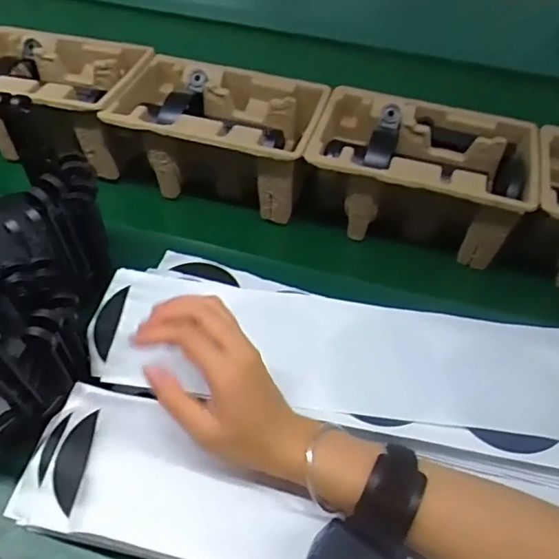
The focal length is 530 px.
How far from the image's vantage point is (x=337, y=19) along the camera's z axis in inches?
67.88

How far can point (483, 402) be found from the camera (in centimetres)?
41.4

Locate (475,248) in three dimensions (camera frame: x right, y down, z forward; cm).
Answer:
(20.3, -3.2, 54.9)

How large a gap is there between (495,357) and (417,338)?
6.4cm

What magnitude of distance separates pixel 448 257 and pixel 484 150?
4.70 inches

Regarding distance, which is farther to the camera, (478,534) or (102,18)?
(102,18)

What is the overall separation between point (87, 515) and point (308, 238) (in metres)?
0.36

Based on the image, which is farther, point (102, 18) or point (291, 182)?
point (102, 18)

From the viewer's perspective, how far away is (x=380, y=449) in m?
0.36

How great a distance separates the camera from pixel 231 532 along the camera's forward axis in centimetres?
38.1

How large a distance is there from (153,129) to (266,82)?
0.500ft

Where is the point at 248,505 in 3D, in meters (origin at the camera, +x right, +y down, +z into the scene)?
(-0.023, 0.164, 0.385)

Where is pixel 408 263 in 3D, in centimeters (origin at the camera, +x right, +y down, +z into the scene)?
(15.2, -1.9, 62.2)

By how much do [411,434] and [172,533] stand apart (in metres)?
0.19

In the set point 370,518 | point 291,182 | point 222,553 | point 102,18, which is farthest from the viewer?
point 102,18

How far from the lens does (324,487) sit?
0.35 metres

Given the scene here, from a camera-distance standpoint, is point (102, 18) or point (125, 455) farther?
point (102, 18)

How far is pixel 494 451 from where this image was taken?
400 mm

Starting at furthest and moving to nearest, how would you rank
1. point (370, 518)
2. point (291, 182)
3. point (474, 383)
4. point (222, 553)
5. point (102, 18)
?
1. point (102, 18)
2. point (291, 182)
3. point (474, 383)
4. point (222, 553)
5. point (370, 518)

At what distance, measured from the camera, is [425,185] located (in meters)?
0.51

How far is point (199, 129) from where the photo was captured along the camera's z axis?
0.55 meters

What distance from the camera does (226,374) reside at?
335 mm

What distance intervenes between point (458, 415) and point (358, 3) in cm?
161.6
